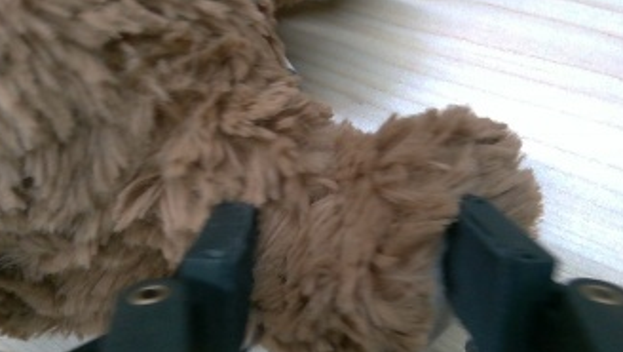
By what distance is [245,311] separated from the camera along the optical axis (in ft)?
0.270

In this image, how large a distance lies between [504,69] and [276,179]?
114mm

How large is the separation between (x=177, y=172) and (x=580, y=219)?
12.8 centimetres

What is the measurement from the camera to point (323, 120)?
10.4 cm

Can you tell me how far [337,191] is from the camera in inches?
3.64

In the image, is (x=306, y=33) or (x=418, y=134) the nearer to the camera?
(x=418, y=134)

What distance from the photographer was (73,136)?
8.7cm

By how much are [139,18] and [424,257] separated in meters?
0.079

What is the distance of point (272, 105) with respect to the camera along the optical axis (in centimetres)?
9.8

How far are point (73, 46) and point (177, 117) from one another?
24mm

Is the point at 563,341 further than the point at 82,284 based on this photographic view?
No

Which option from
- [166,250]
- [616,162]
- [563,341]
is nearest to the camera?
[563,341]

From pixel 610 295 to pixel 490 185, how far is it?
0.133ft

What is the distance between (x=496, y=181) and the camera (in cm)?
10.3

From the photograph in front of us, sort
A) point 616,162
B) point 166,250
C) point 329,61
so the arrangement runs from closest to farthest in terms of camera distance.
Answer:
point 166,250 < point 616,162 < point 329,61

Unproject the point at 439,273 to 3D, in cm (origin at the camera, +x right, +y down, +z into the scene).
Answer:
(2.8, 2.1, 9.0)

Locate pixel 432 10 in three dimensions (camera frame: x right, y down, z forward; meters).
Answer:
(0.051, -0.070, 0.176)

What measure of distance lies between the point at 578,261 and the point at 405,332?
0.270 feet

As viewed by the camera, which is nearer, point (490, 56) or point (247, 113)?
point (247, 113)

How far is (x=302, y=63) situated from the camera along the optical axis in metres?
0.179

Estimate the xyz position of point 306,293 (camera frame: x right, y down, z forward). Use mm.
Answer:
(-1, 25, 85)

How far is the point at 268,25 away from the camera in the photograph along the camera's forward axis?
0.115 metres

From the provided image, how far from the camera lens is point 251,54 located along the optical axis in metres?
0.102
